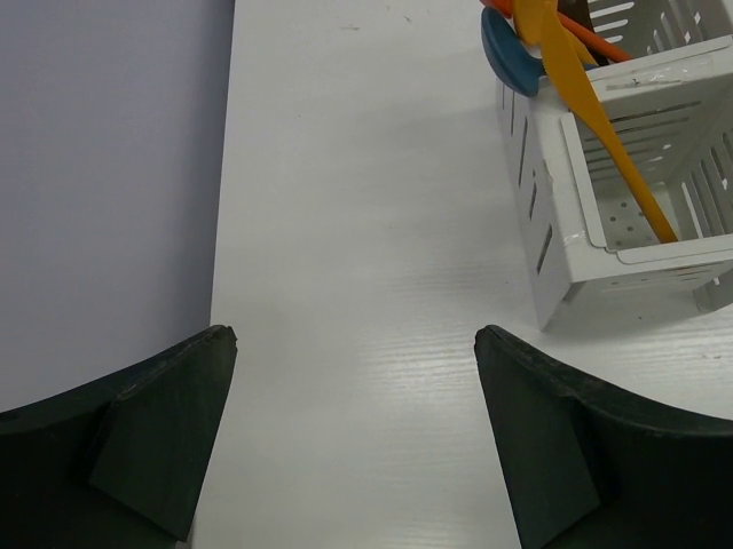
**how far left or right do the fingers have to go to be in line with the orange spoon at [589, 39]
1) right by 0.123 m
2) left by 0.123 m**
1)

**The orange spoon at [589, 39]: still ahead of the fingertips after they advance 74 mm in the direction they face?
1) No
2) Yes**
2)

